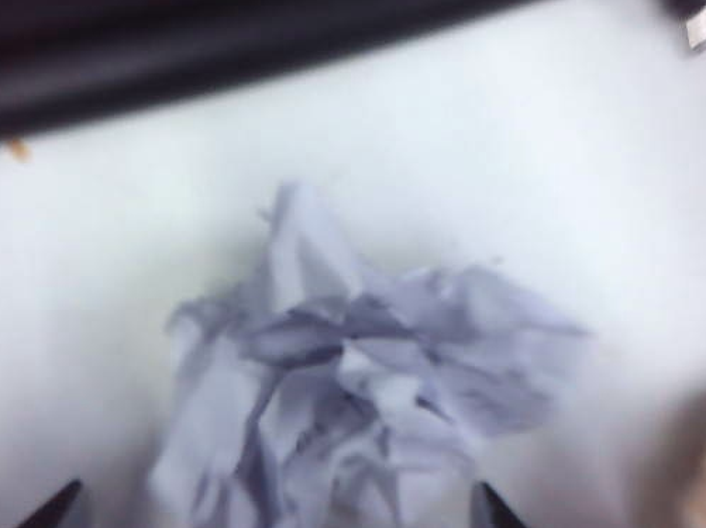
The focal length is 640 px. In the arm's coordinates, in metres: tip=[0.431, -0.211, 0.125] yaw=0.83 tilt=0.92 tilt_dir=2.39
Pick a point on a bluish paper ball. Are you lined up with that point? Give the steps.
Bluish paper ball: at (357, 409)
Going straight down, the gripper lands at: (284, 491)
Offset right in the picture ≈ 0.013 m
Offset up in the picture ≈ 0.014 m
Picture right, in the arm's axes = (cos(yaw), sin(yaw)) = (cos(0.83), sin(0.83)) = (0.675, 0.738)
Picture up, in the arm's axes = (-sin(yaw), cos(yaw)) = (-0.738, 0.675)
Move = offset right × picture right + offset up × picture up = 0.013 × (0.675, 0.738) + 0.014 × (-0.738, 0.675) = (-0.002, 0.019) m
Target = tip + move = (0.431, -0.211) + (-0.002, 0.019) = (0.429, -0.192) m
Length of the move = √((-0.002)² + 0.019²) = 0.019 m
Lined up (within 0.02 m)? 0.019 < 0.02, so yes
